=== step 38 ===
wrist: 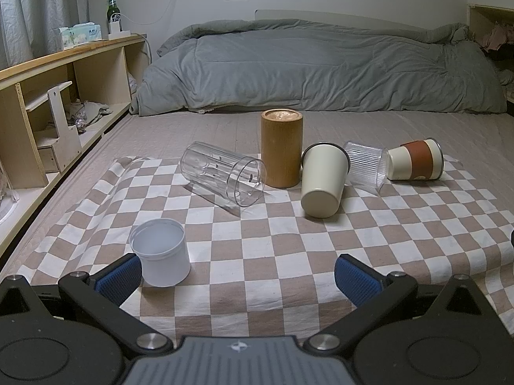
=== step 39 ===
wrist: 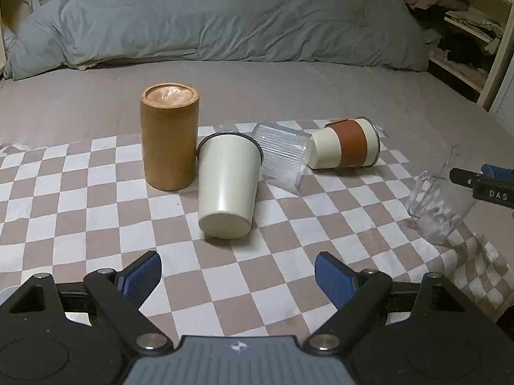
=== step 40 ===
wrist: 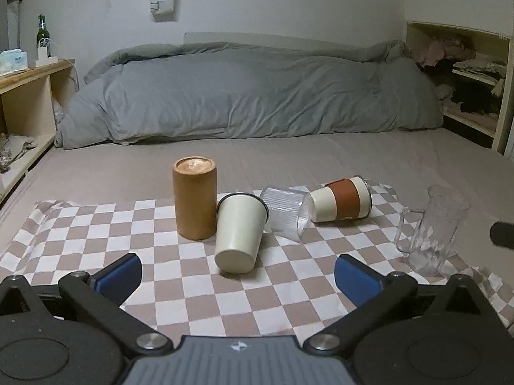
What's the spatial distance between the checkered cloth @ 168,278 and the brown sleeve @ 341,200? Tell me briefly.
Roughly 309 mm in a straight line.
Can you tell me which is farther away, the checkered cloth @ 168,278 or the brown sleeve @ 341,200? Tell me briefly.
The brown sleeve is further.
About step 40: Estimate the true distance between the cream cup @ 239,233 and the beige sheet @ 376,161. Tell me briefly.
770 mm or so.
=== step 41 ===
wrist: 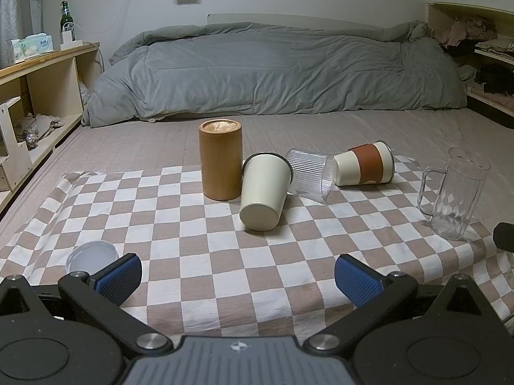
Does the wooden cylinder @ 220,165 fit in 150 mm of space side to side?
Yes
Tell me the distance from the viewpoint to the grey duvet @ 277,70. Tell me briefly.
That's 1114 mm.
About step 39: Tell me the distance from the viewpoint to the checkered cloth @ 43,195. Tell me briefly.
It's 324 mm away.
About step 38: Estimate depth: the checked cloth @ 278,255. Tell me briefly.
355 mm, roughly.
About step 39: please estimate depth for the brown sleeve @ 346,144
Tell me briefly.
I'd say 400 mm.
